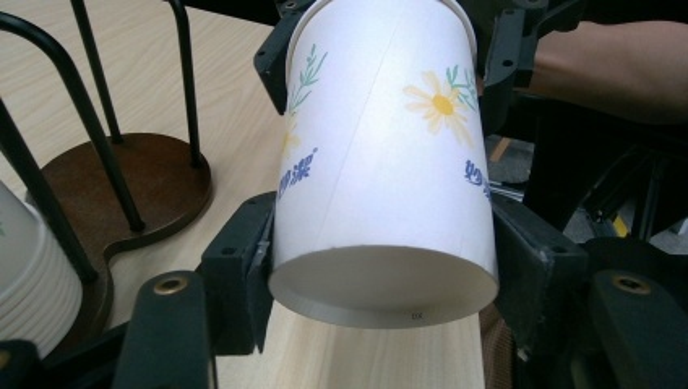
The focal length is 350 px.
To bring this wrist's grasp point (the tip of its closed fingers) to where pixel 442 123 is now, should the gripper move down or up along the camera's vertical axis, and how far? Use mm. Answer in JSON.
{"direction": "up", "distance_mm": 22}

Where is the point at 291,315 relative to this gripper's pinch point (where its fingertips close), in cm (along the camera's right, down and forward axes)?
(-3.9, 6.0, 8.4)

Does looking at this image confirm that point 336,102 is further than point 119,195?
No

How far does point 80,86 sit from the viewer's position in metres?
0.15

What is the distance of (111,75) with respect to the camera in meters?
0.34

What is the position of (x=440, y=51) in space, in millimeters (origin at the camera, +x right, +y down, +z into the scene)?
(23, -34, 82)

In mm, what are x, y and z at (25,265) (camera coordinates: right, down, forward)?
(-122, 27, 134)

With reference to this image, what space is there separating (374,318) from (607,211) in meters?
1.57

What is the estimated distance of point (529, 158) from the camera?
156.5 centimetres

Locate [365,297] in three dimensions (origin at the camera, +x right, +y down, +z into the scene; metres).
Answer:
(0.005, 0.023, 0.080)

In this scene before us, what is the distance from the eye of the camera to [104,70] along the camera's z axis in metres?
0.35

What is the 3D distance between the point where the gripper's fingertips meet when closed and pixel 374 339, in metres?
0.11

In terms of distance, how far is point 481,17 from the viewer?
132 mm

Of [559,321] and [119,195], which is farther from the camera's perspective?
[119,195]

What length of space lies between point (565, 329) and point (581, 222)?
154.6 centimetres

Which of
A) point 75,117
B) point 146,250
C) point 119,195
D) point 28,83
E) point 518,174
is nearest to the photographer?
point 119,195

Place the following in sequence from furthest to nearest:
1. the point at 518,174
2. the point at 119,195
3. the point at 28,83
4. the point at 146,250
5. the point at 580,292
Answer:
the point at 518,174 → the point at 28,83 → the point at 146,250 → the point at 119,195 → the point at 580,292

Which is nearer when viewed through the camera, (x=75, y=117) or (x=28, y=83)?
(x=75, y=117)

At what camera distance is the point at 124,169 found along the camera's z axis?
0.24 meters

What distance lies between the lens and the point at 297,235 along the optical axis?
2.55 inches

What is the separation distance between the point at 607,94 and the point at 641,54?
3.4 centimetres

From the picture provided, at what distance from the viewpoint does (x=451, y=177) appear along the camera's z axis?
66mm

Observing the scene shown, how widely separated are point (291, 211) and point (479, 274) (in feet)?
0.12

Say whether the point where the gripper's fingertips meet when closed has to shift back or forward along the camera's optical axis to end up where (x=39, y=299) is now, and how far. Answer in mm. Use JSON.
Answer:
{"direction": "forward", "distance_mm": 29}

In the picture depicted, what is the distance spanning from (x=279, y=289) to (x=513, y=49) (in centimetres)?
9.8

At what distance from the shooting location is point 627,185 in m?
1.26

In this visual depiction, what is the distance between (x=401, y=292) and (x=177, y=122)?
0.29 metres
